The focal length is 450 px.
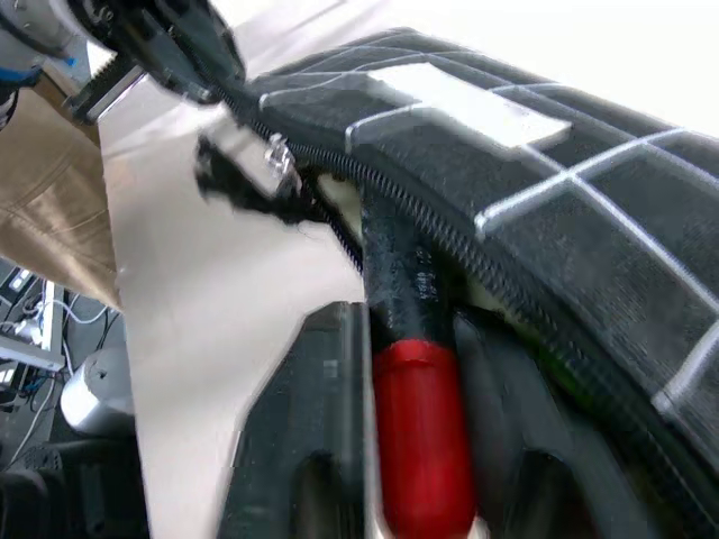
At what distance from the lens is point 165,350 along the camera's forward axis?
9.16 inches

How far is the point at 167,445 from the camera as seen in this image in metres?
0.206

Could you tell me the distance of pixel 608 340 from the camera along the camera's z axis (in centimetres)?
6.4

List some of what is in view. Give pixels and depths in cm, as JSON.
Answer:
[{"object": "marker", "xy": [417, 426], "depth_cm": 6.7}]

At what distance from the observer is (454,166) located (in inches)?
3.53

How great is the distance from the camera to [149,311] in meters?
0.249

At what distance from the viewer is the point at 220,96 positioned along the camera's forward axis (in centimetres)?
15.5

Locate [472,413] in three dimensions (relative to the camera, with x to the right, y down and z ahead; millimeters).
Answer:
(18, 22, 68)

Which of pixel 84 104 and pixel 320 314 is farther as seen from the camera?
pixel 84 104

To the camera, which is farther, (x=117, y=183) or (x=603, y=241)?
(x=117, y=183)

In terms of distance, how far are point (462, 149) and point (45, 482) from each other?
35.4 cm

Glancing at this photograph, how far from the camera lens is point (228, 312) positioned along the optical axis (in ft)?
0.753

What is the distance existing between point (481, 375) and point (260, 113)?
0.102m

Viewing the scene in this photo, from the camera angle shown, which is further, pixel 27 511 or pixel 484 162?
pixel 27 511

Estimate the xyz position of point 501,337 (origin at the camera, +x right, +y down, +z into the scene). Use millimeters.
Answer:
(23, 11, 70)

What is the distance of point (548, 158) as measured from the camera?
87 millimetres
